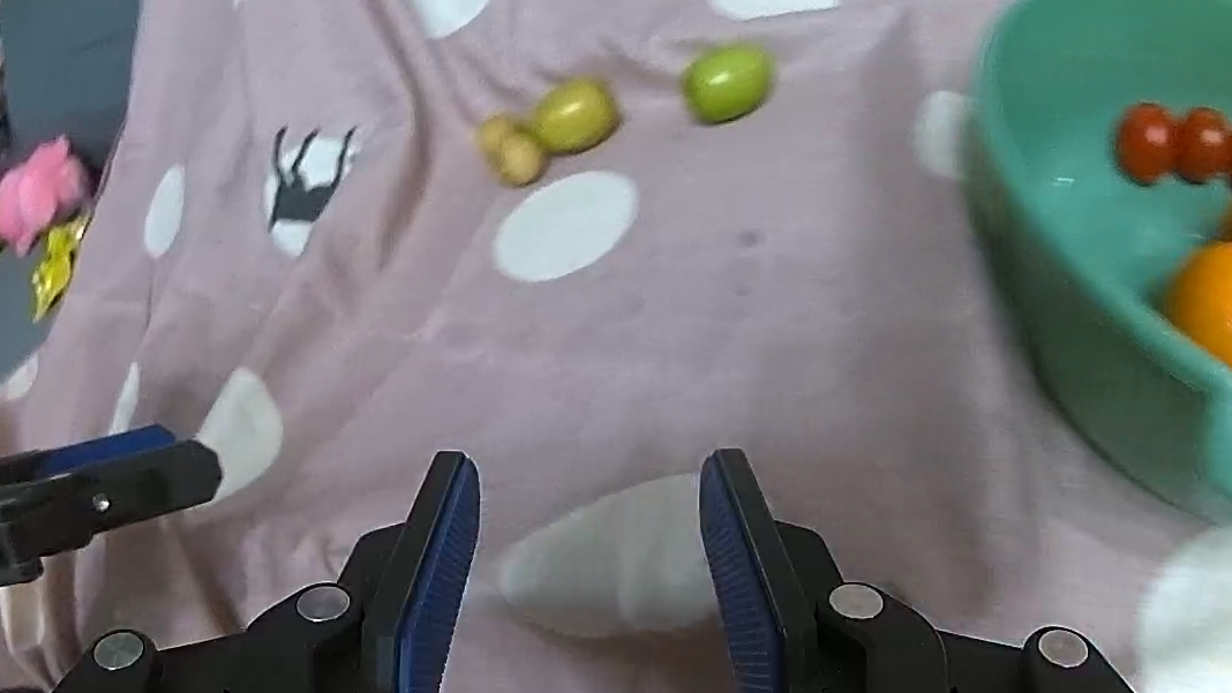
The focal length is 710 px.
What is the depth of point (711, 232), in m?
0.284
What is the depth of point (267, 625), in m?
0.070
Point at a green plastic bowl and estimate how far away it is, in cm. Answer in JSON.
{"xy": [1082, 293], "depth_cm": 11.8}
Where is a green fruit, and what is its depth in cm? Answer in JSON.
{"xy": [729, 80], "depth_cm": 31.8}
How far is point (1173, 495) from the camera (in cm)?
12.1
